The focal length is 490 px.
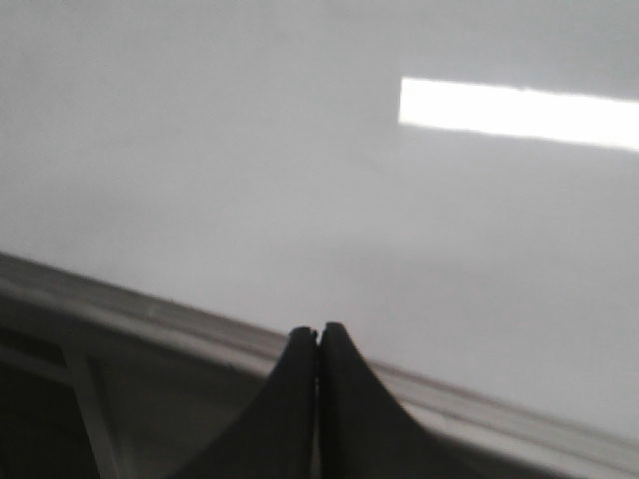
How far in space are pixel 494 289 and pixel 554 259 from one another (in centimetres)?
2.5

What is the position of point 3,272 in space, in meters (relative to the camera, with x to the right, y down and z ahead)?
(-0.157, 0.022, 0.243)

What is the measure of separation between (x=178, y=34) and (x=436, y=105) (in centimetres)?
14.0

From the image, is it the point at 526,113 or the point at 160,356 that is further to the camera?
the point at 160,356

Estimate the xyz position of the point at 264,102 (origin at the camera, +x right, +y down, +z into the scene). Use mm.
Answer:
(-29, -61, 236)

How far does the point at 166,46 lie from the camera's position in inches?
10.10

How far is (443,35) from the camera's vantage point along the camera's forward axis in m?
0.22

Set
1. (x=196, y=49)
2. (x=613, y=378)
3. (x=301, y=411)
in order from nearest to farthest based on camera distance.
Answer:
(x=301, y=411), (x=613, y=378), (x=196, y=49)

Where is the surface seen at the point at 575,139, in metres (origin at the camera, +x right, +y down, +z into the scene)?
(0.102, -0.036, 0.200)

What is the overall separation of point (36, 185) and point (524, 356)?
0.24 metres

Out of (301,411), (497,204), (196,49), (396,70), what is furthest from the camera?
(196,49)

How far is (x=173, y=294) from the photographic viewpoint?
224 mm

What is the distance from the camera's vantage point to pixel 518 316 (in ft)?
0.62

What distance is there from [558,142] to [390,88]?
7.5cm

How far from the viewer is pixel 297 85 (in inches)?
9.23

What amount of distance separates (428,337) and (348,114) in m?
0.10

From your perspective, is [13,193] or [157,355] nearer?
[157,355]

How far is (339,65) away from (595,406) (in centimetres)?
17.6

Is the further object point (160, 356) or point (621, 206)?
point (160, 356)

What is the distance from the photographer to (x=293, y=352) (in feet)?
0.32

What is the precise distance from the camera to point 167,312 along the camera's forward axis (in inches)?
8.68

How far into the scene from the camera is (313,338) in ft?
0.34

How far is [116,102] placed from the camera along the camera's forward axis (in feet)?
0.84
